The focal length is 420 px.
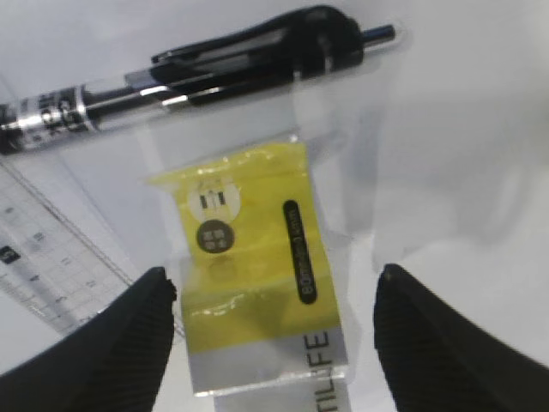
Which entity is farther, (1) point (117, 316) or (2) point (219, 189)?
(2) point (219, 189)

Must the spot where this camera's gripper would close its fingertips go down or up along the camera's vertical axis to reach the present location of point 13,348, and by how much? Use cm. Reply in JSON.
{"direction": "down", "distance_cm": 2.4}

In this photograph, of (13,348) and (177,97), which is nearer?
(177,97)

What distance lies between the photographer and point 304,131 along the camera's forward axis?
115mm

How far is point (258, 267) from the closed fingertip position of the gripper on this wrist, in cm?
1.1

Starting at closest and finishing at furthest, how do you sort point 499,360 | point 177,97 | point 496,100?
point 499,360 → point 177,97 → point 496,100

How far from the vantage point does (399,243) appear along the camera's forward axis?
134 millimetres

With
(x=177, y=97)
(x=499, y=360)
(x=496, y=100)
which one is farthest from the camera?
(x=496, y=100)

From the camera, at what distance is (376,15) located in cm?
10.5

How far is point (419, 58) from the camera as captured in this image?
11.0 centimetres

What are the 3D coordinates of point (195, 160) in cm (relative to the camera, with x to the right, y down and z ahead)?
(-2.2, -0.8, 11.4)

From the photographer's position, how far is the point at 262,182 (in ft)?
0.379

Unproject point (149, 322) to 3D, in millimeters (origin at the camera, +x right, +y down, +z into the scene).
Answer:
(-29, 30, 97)

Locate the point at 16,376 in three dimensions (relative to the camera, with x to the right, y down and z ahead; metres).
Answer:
(-0.042, 0.030, 0.069)

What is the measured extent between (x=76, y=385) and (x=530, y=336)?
15.9 centimetres

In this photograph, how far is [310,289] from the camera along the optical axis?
10.5cm

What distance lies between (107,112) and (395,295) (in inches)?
3.17

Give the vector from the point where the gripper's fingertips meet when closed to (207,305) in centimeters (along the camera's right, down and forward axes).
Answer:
(-1.7, 0.4, -1.3)

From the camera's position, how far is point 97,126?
3.94 inches

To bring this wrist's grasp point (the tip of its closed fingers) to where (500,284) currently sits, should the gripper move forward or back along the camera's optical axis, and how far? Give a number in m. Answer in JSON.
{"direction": "forward", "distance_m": 0.025}

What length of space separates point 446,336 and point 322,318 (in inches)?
1.23

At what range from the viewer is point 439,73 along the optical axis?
113mm

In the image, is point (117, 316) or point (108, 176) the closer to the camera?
point (117, 316)

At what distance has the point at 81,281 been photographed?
12.2 centimetres

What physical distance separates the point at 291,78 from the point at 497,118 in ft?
0.205

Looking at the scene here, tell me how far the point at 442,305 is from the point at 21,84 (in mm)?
110

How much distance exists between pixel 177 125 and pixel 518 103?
94 mm
